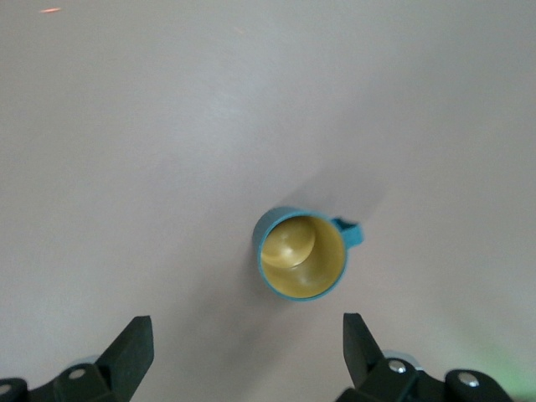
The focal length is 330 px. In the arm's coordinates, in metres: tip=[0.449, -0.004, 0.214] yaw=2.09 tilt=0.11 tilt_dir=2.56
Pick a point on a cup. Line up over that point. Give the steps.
Cup: at (300, 244)
Where the gripper would land: (241, 242)
Error right in the image ≈ 0.069 m
Error up in the image ≈ -0.005 m
Image right, in the arm's axes = (cos(yaw), sin(yaw)) = (cos(2.09), sin(2.09)) = (-0.496, 0.868)
Image up, in the arm's axes = (-sin(yaw), cos(yaw)) = (-0.868, -0.496)
Move = error right * image right + error up * image up = 0.069 * (-0.496, 0.868) + (-0.005) * (-0.868, -0.496) = (-0.030, 0.062) m
Goal = tip + move = (0.449, -0.004) + (-0.030, 0.062) = (0.419, 0.058) m
Length of the move = sqrt((-0.030)^2 + 0.062^2) = 0.069 m
Lined up before the move (within 0.02 m)? 0.069 >= 0.02, so no
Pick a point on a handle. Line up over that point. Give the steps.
Handle: at (350, 230)
Where the gripper would land: (241, 242)
Error right in the image ≈ 0.119 m
Error up in the image ≈ 0.015 m
Image right, in the arm's axes = (cos(yaw), sin(yaw)) = (cos(2.09), sin(2.09)) = (-0.496, 0.868)
Image up, in the arm's axes = (-sin(yaw), cos(yaw)) = (-0.868, -0.496)
Move = error right * image right + error up * image up = 0.119 * (-0.496, 0.868) + 0.015 * (-0.868, -0.496) = (-0.072, 0.096) m
Goal = tip + move = (0.449, -0.004) + (-0.072, 0.096) = (0.377, 0.092) m
Length of the move = sqrt((-0.072)^2 + 0.096^2) = 0.120 m
Lined up before the move (within 0.02 m)? 0.120 >= 0.02, so no
